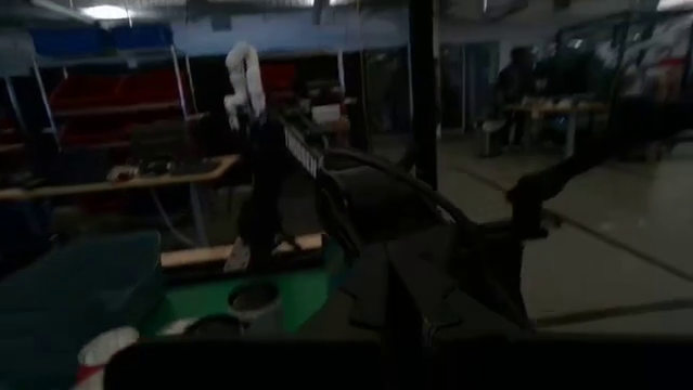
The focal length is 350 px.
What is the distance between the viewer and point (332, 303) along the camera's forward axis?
0.068 metres

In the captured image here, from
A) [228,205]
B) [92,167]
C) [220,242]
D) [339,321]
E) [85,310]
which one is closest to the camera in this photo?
[339,321]

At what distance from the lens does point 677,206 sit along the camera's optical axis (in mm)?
3109

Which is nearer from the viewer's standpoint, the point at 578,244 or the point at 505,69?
the point at 578,244

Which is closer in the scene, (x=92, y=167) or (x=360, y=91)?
(x=92, y=167)

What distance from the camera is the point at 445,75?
5151 mm

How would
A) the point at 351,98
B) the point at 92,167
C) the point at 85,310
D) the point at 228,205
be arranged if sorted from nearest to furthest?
the point at 85,310 → the point at 92,167 → the point at 228,205 → the point at 351,98

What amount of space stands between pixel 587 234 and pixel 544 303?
113.5cm

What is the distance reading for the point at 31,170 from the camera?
258.5 cm

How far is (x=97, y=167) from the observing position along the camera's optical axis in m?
2.359

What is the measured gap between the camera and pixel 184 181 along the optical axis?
7.634ft

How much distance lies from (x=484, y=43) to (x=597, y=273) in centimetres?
380.6

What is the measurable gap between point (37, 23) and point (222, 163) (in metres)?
2.558

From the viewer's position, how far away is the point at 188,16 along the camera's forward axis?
12.352ft

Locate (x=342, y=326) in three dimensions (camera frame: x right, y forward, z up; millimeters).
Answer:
(-1, 59, -22)

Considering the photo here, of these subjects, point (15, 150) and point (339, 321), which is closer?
point (339, 321)

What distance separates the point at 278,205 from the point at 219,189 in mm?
3271

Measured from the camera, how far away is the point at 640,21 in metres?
4.447

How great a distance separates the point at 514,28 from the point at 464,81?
3.043ft

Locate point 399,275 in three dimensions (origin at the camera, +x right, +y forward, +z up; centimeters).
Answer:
(1.2, 8.1, -1.9)

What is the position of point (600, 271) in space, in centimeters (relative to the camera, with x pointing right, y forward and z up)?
(166.3, 226.4, -50.1)

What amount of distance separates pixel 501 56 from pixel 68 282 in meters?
5.516

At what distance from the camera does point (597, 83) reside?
4.725 metres
